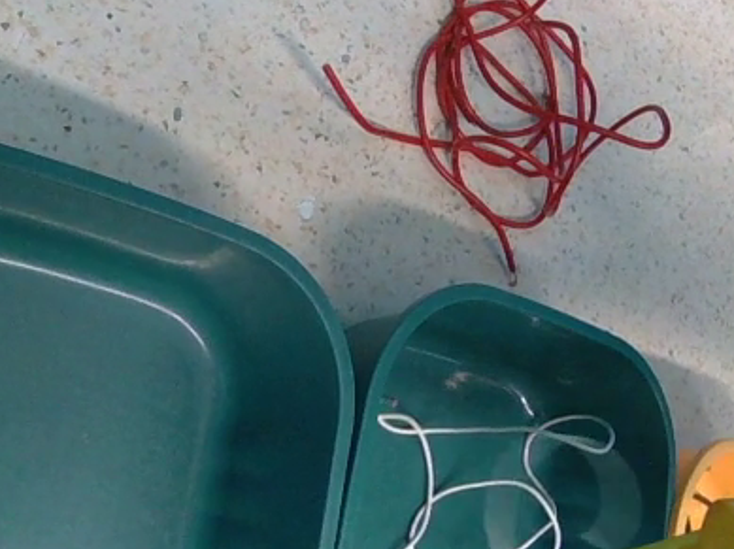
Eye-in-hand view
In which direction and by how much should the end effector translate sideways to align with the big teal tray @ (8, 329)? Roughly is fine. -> About 10 cm left, I think.
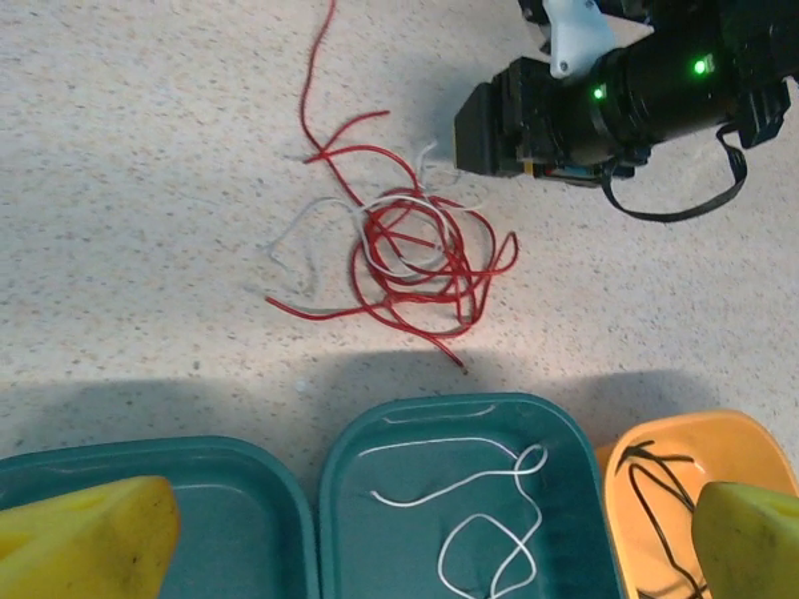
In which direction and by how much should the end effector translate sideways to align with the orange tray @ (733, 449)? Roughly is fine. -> About 22 cm right, I think.
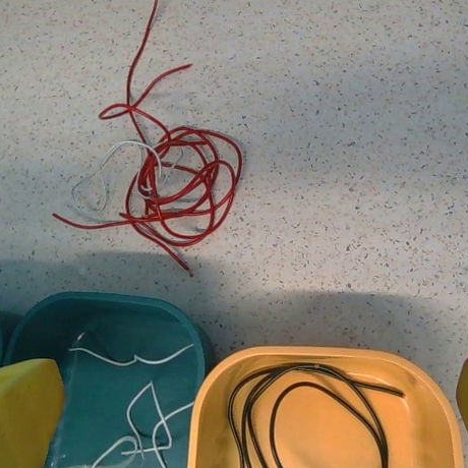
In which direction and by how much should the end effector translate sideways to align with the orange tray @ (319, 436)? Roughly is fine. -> About 5 cm right, I think.
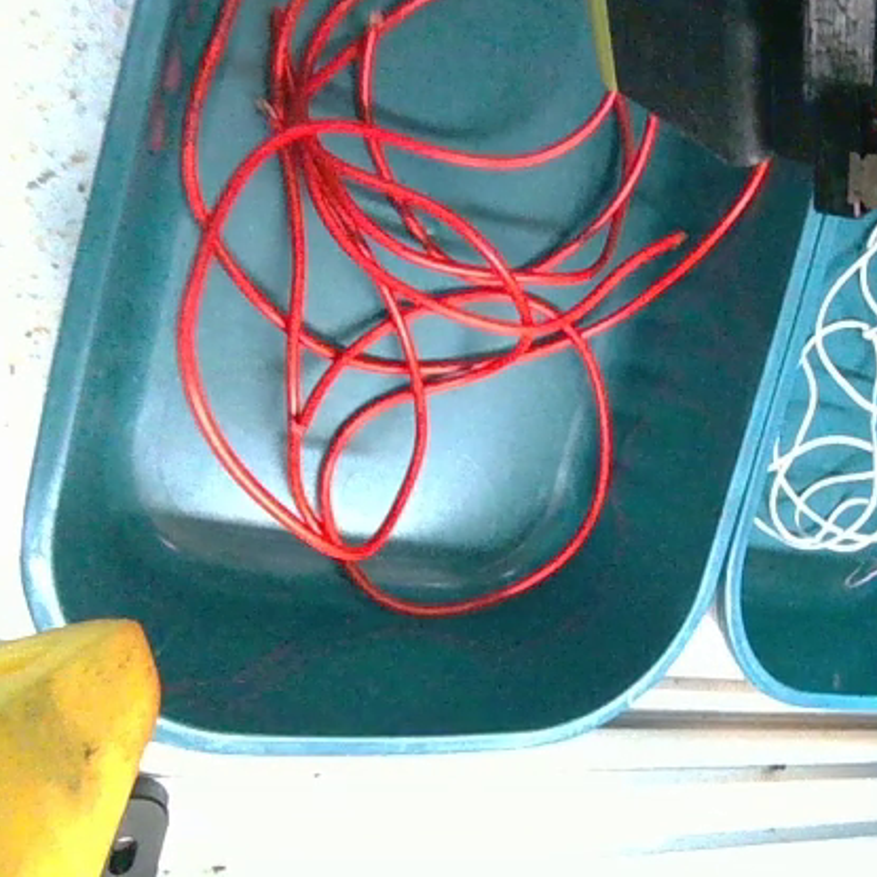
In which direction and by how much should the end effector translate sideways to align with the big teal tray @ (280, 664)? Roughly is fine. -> About 7 cm left, I think.
